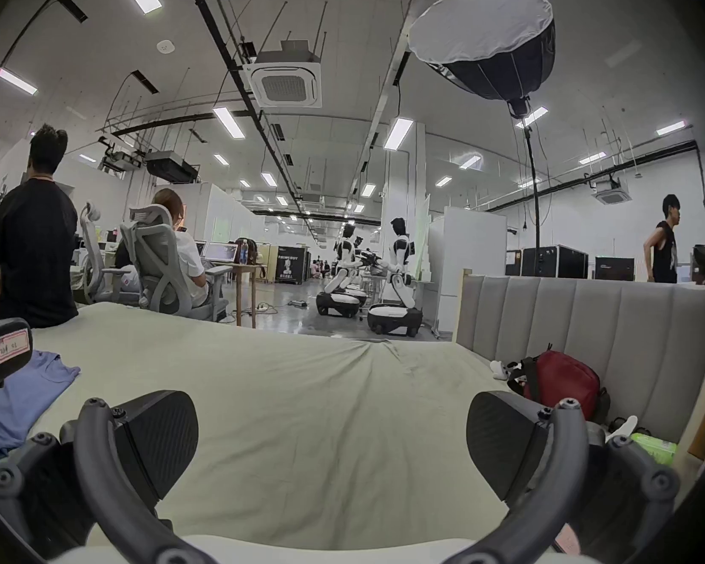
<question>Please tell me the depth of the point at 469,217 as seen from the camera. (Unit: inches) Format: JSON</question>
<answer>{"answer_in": 119.3}</answer>
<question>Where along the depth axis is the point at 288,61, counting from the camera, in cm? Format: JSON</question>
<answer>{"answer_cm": 206.2}</answer>
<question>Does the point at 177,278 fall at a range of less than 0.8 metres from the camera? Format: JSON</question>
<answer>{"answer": false}</answer>
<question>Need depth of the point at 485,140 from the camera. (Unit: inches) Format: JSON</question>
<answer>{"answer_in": 215.3}</answer>
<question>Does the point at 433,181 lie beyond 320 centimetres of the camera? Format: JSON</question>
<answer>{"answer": true}</answer>
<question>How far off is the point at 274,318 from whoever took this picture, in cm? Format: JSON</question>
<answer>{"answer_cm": 327.3}</answer>
